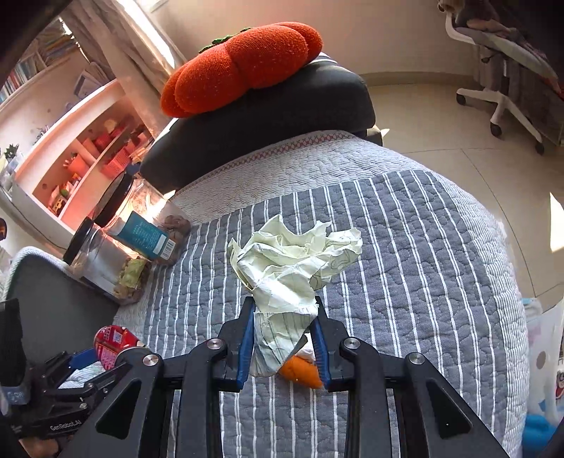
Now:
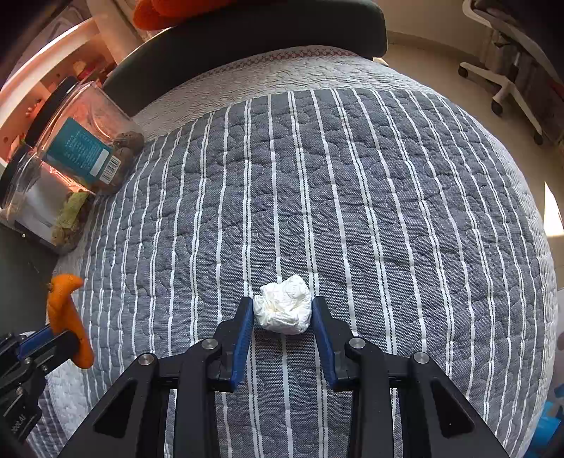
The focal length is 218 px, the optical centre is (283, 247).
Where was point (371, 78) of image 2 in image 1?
[356, 167]
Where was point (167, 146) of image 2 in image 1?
[211, 234]
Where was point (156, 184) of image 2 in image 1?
[206, 265]
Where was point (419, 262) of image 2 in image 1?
[376, 317]
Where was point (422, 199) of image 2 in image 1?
[383, 273]
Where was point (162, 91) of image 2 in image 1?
[197, 175]
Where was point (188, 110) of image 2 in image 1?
[223, 202]
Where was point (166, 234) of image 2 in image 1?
[217, 301]
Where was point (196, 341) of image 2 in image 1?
hidden
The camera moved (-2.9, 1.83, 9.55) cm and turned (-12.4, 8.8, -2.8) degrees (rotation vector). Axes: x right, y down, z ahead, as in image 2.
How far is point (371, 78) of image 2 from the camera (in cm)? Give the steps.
Same point in image 1: (356, 167)
Lens distortion: too large to triangulate
Depth by eye ~ 17.5 cm
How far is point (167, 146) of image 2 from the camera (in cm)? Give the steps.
Same point in image 1: (211, 234)
Lens distortion: too large to triangulate
Depth by eye ~ 20.0 cm
